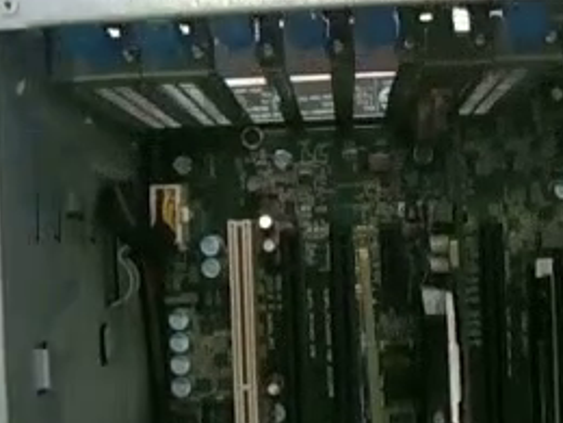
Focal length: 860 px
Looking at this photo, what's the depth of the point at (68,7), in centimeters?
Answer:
21.4 centimeters, roughly.
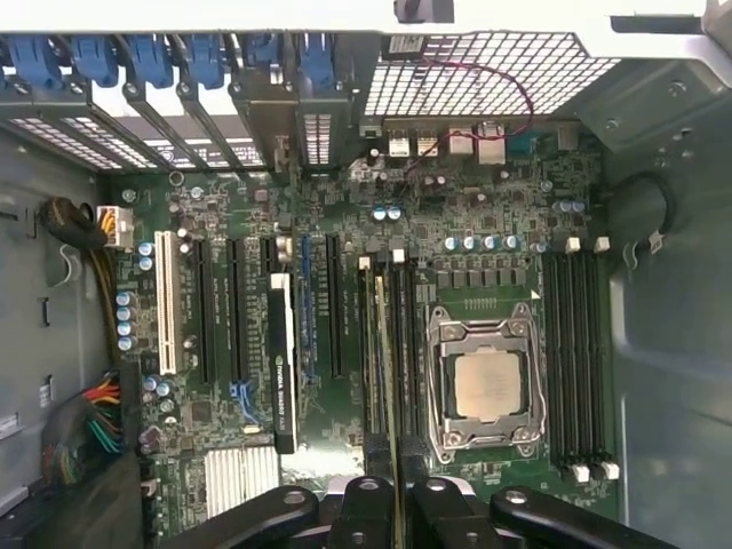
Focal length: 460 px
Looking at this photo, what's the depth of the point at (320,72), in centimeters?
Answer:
17.3 centimeters, roughly.
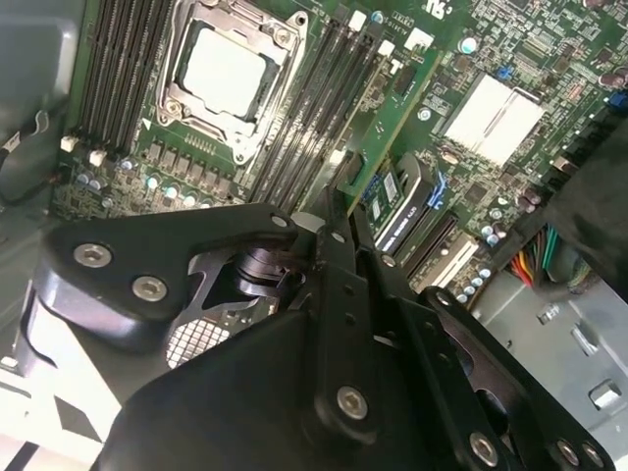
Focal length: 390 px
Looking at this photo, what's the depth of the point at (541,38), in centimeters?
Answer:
21.8 centimeters, roughly.
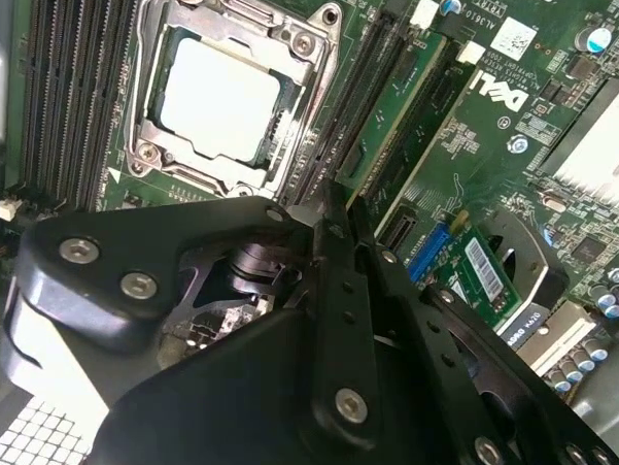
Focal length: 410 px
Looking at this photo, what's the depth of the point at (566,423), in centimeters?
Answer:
8.9 centimeters, roughly.
